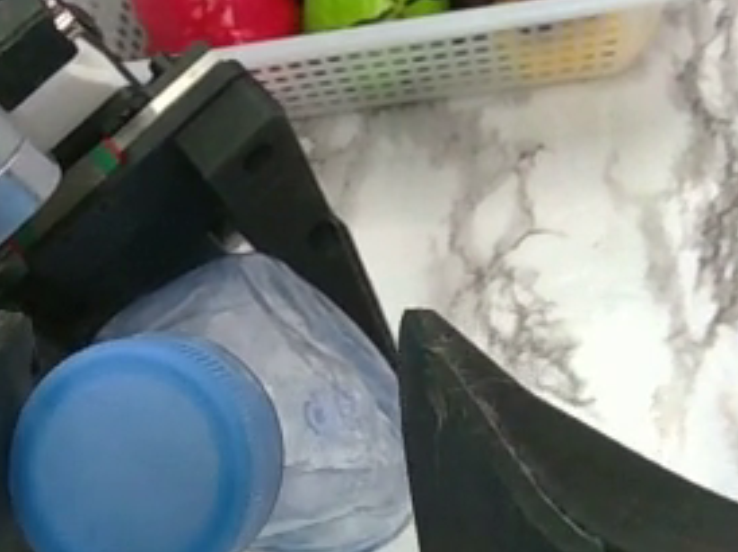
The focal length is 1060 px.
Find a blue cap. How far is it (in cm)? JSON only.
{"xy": [146, 448], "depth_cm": 12.4}
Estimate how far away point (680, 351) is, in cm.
49.0
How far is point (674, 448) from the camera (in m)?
0.47
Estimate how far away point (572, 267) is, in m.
0.53
